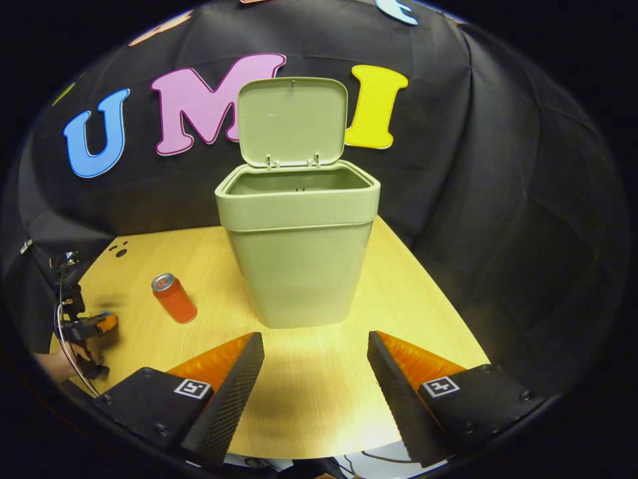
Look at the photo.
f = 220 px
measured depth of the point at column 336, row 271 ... 29 centimetres.
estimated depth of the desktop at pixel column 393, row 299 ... 44 centimetres.
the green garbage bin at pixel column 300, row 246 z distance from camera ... 25 centimetres.
